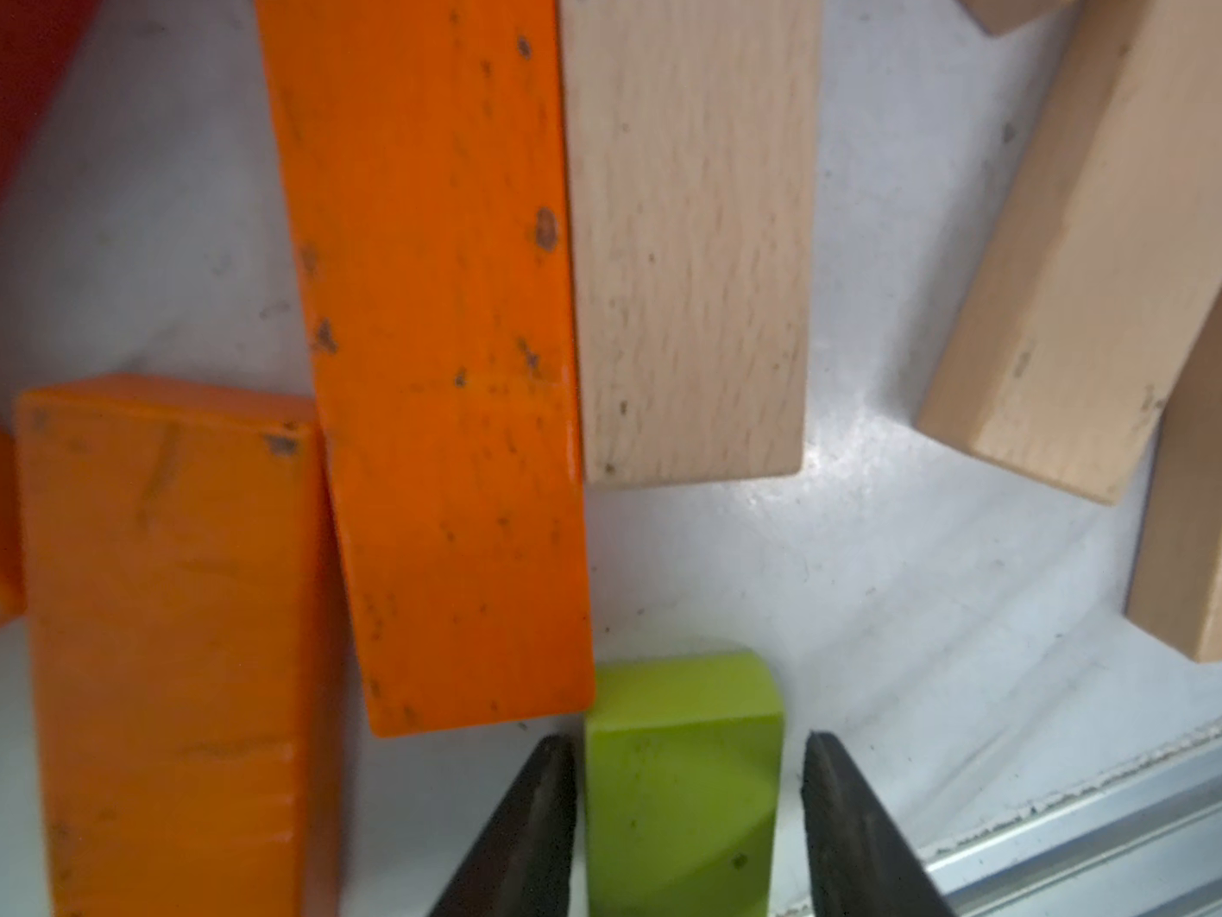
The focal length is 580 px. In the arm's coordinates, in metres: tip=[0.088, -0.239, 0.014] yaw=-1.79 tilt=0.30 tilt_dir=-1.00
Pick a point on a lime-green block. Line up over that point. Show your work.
Lime-green block: at (681, 814)
Where the gripper would land: (673, 759)
Offset right in the image ≈ -0.002 m
Offset up in the image ≈ 0.004 m
Image right, in the arm's axes = (cos(yaw), sin(yaw)) = (cos(-1.79), sin(-1.79)) = (-0.217, -0.976)
Image up, in the arm's axes = (-sin(yaw), cos(yaw)) = (0.976, -0.217)
Move = offset right · image right + offset up · image up = -0.002 · (-0.217, -0.976) + 0.004 · (0.976, -0.217) = (0.004, 0.001) m
Goal = tip + move = (0.088, -0.239) + (0.004, 0.001) = (0.092, -0.238) m
Length of the move = √(0.004² + 0.001²) = 0.004 m
Already lined up (within 0.02 m)? 0.004 < 0.02, so yes
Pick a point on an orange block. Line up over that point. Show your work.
Orange block: at (444, 312)
Where the gripper would land: (673, 759)
Offset right in the image ≈ -0.027 m
Offset up in the image ≈ 0.069 m
Image right, in the arm's axes = (cos(yaw), sin(yaw)) = (cos(-1.79), sin(-1.79)) = (-0.217, -0.976)
Image up, in the arm's axes = (-sin(yaw), cos(yaw)) = (0.976, -0.217)
Move = offset right · image right + offset up · image up = -0.027 · (-0.217, -0.976) + 0.069 · (0.976, -0.217) = (0.073, 0.011) m
Goal = tip + move = (0.088, -0.239) + (0.073, 0.011) = (0.161, -0.228) m
Length of the move = √(0.073² + 0.011²) = 0.074 m
Already lined up (within 0.02 m)? 0.074 ≥ 0.02, so no
